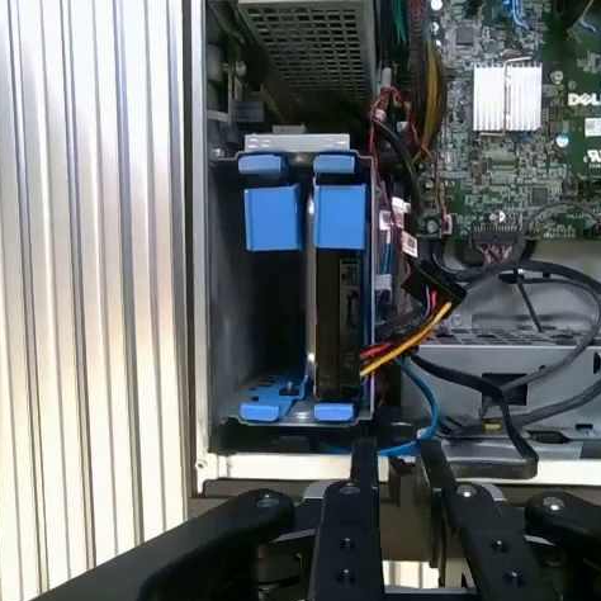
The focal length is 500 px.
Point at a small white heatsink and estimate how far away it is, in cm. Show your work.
Position in the image: (507, 89)
Opposite edges: (473, 96), (540, 96)
Span in the image = 540 - 473 = 67 px
True span ≈ 4.4 cm
Depth = focal length × true span / span in the image = 500 × 4.4 / 67 = 32.8 cm
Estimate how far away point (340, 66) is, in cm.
26.1
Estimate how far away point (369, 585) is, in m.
0.08
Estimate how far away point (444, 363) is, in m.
0.27
